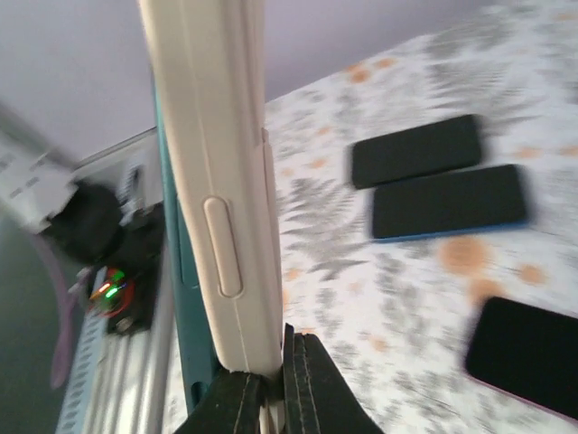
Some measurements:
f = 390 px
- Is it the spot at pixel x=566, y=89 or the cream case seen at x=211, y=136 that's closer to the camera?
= cream case seen at x=211, y=136
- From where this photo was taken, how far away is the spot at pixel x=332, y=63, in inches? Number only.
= 25.0
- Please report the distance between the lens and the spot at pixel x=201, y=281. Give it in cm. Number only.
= 6.3
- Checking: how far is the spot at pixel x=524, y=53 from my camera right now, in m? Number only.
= 0.462
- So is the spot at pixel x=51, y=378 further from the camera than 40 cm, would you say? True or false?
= True
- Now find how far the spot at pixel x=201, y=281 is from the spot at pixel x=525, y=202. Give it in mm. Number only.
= 366
